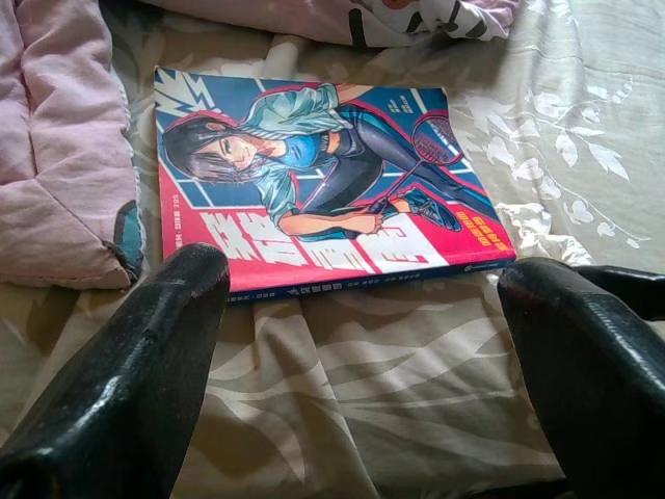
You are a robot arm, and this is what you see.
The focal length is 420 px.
Input: For my lab report, what is the width of the book? Report lengths in cm. Roughly is fine. Number only.
Output: 20
Input: Need the closer of the pink blanket at 68,207 and the book to the camera.
Output: pink blanket
Input: depth of the floral sheet
Report lengths in cm. Roughly is fine. Number only.
Output: 22
